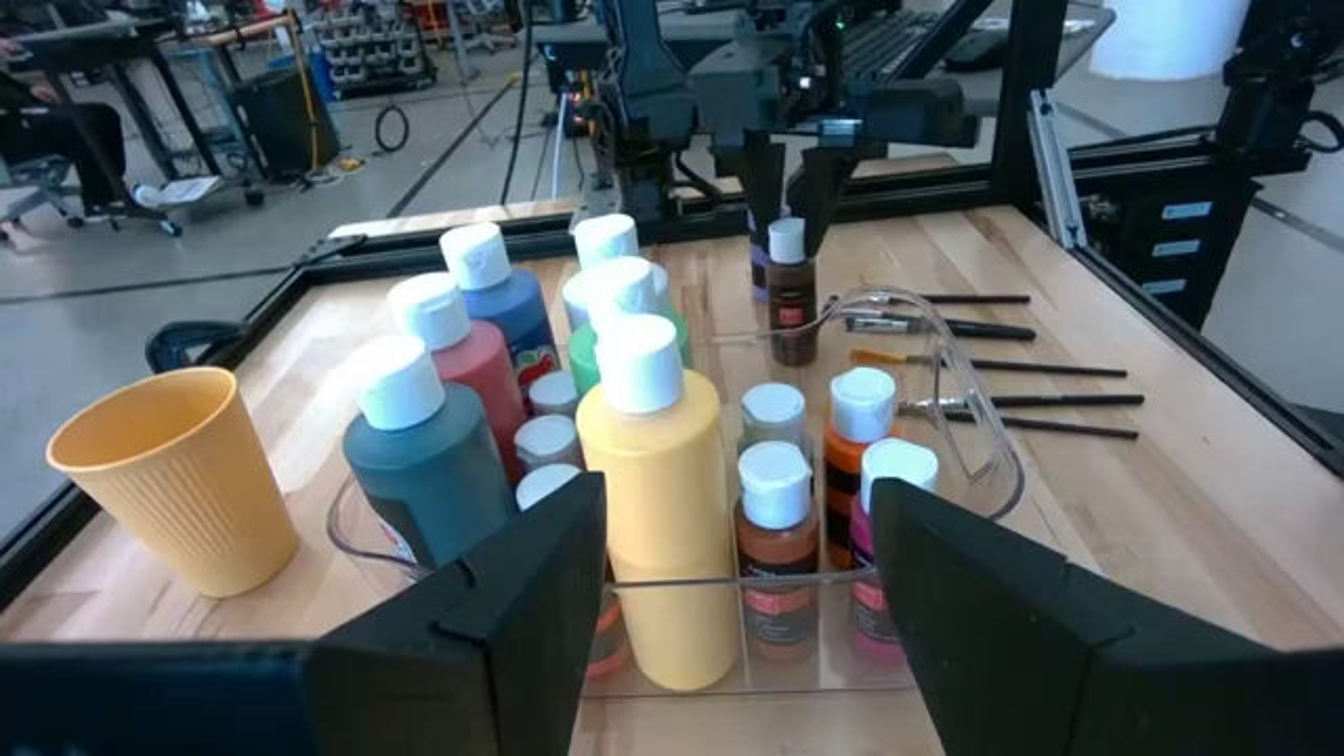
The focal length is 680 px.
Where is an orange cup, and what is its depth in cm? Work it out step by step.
Position in the image: (206, 523)
Opposite edges: (129, 388), (210, 595)
Span in the image = sqrt((210 - 129)**2 + (595 - 388)**2) = 222 px
Real span ~ 11.7 cm
Depth = focal length * real span / span in the image = 680 * 11.7 / 222 = 35.8 cm
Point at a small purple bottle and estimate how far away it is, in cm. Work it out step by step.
Position in the image: (500, 290)
Opposite edges: (457, 229), (553, 370)
Span in the image = sqrt((553 - 457)**2 + (370 - 229)**2) = 171 px
Real span ~ 7.8 cm
Depth = focal length * real span / span in the image = 680 * 7.8 / 171 = 31.0 cm
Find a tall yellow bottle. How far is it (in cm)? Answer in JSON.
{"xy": [645, 418], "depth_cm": 21.8}
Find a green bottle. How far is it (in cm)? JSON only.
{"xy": [618, 282], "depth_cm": 25.3}
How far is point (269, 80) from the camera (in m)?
3.603
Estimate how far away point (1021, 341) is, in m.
0.479
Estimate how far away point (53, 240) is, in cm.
364.7
